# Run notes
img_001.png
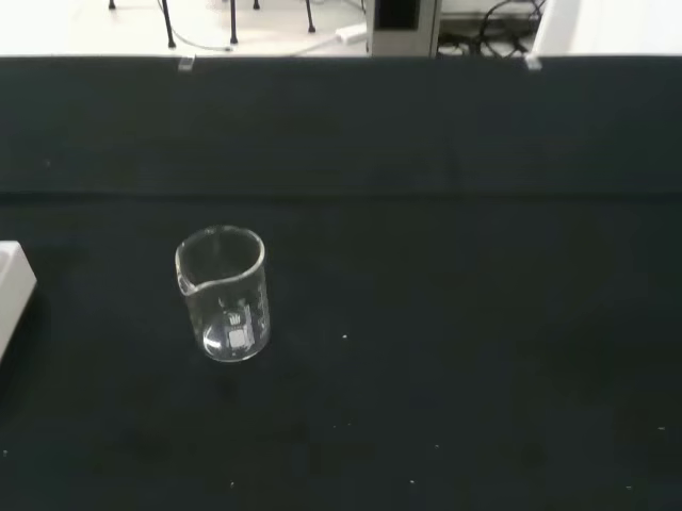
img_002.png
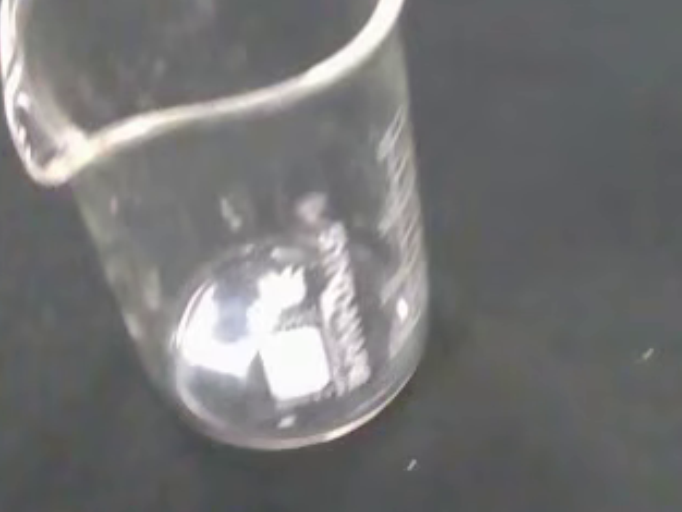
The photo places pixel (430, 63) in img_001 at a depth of 36.3 inches.
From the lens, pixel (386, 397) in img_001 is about 20.2 inches away.
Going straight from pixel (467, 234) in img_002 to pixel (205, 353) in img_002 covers 3.2 inches.
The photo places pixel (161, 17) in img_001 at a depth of 107.9 inches.
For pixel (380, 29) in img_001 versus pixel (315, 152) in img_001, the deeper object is pixel (380, 29) in img_001.
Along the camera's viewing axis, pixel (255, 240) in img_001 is 20.0 inches out.
